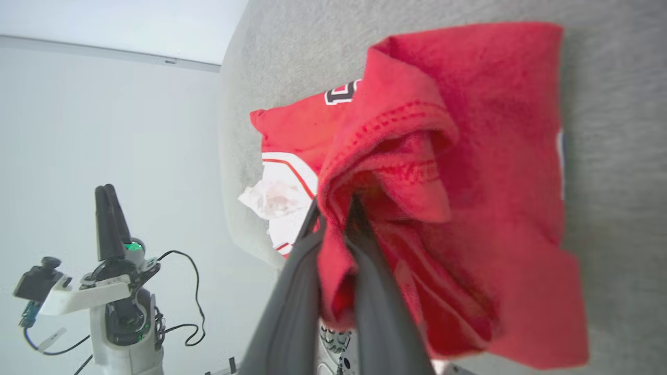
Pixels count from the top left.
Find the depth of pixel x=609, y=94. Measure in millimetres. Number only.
92
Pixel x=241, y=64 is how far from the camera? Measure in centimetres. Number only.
46.5
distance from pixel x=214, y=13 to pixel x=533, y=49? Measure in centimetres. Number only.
83.8
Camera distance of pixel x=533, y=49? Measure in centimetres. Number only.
9.3
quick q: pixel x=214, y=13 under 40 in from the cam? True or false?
true
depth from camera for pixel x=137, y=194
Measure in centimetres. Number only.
82.0
